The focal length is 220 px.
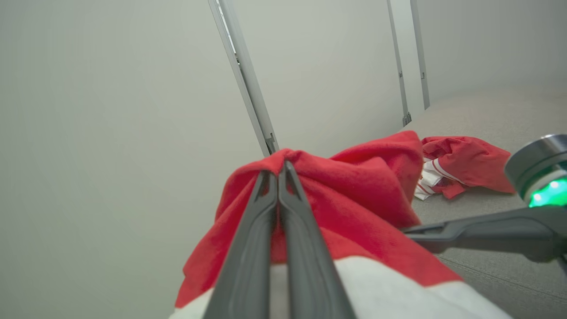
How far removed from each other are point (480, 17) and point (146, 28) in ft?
4.430

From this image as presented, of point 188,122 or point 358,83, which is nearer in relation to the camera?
point 188,122

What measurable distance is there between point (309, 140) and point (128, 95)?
0.628 m

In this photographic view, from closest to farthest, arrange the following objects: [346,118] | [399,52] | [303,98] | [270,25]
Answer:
1. [270,25]
2. [303,98]
3. [346,118]
4. [399,52]

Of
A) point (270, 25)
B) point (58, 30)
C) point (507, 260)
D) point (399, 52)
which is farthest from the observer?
point (399, 52)

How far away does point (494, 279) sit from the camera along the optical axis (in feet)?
0.914

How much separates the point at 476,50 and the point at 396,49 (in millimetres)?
418

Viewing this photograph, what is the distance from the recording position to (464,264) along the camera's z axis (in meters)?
0.308

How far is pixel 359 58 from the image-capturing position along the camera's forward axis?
108.0cm

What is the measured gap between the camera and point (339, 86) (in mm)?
996

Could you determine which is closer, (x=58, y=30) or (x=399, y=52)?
(x=58, y=30)

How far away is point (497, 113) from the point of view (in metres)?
0.647

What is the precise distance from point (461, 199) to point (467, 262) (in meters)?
0.121

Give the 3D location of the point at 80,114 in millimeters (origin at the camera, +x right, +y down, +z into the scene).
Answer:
(-440, -84, 451)

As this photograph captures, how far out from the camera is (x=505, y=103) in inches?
27.34

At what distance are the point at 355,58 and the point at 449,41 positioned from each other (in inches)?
21.19

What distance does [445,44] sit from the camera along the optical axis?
1.134 meters

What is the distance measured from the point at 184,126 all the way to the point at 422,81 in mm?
1418

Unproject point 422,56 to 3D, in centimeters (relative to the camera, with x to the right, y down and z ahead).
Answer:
(83.8, -58.0, 127.7)

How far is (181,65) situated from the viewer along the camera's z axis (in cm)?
57.8

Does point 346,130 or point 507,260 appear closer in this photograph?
point 507,260

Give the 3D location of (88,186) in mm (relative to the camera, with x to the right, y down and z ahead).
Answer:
(-435, 75, 465)

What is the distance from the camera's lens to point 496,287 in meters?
0.274
